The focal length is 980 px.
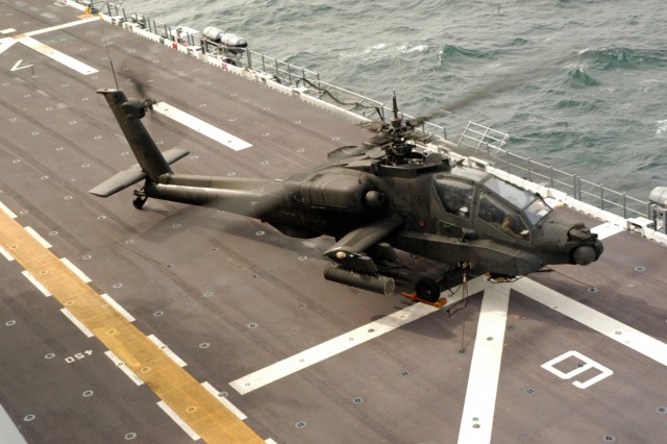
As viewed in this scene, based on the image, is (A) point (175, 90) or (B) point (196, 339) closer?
(B) point (196, 339)

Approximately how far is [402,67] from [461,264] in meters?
42.7

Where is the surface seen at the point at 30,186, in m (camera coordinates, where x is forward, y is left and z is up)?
(39.97, 12.36, 1.47)

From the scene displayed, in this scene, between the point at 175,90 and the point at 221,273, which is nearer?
the point at 221,273

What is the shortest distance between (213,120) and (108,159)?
5.61 metres

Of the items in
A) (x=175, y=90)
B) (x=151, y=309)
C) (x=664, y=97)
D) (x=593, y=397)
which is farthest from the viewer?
(x=664, y=97)

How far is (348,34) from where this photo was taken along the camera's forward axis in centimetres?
7819

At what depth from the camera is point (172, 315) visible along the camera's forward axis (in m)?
30.7

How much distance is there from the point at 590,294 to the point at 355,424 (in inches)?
370

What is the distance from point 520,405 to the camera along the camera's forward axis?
25.6 metres

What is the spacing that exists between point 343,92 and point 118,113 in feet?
45.7

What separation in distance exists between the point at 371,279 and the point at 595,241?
21.5 feet

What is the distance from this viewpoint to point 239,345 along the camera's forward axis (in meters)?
29.0

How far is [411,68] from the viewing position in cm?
7025

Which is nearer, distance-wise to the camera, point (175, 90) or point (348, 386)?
point (348, 386)

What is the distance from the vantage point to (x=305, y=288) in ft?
105

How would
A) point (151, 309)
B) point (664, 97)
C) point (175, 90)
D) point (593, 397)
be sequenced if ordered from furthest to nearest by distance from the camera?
point (664, 97) → point (175, 90) → point (151, 309) → point (593, 397)

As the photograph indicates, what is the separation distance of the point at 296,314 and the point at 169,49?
28.2 meters

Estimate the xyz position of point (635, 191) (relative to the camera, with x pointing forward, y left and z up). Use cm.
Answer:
(5231, -1612, 164)

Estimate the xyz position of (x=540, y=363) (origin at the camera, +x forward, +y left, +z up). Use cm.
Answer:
(2734, -578, -394)

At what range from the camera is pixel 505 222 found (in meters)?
28.8

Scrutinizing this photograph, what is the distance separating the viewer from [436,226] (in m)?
29.9

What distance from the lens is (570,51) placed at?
6781 centimetres
